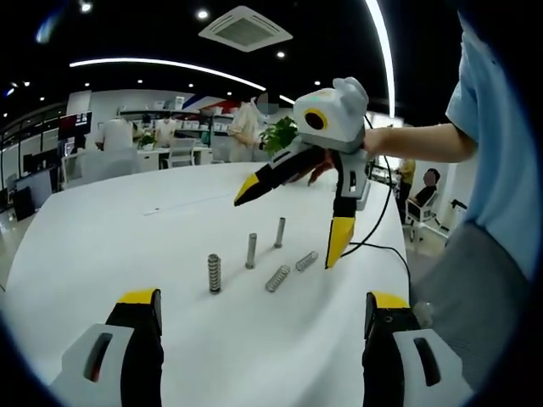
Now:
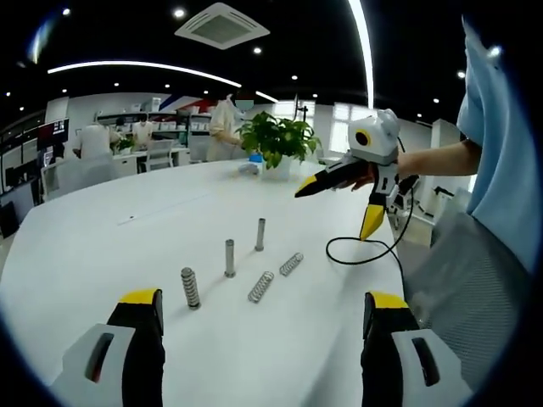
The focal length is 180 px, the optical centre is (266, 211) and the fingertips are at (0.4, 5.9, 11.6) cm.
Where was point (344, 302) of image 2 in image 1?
[351, 300]
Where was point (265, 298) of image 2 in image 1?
[280, 290]
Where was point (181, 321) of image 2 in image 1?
[201, 304]
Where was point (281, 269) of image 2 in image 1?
[297, 264]
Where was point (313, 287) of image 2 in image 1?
[325, 284]
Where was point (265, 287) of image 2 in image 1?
[281, 280]
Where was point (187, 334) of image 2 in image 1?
[205, 318]
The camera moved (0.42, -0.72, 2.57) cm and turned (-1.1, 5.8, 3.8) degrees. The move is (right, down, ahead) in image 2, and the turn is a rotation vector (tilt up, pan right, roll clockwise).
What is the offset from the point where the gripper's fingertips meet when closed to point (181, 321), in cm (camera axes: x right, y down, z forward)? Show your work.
Match in image 1: (201, 304)
Lens distortion: too large to triangulate
Depth by eye ≈ 15.7 cm
Right of the camera ≈ -9.6 cm
Down from the camera ≈ 12.4 cm
From the fingertips = (right, down, depth) − fingertips = (-9.6, 12.4, 15.7) − (0.4, 5.9, 11.6) = (-10.0, 6.5, 4.1) cm
Is that point where the fingertips would close? no
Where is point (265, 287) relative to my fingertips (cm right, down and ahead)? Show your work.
Match in image 1: (281, 280)
Lens distortion: too large to triangulate
Depth by eye ≈ 22.4 cm
Right of the camera ≈ -0.2 cm
Down from the camera ≈ 10.1 cm
From the fingertips = (right, down, depth) − fingertips = (-0.2, 10.1, 22.4) − (0.4, 5.9, 11.6) = (-0.6, 4.2, 10.8) cm
Is that point where the fingertips would close? no
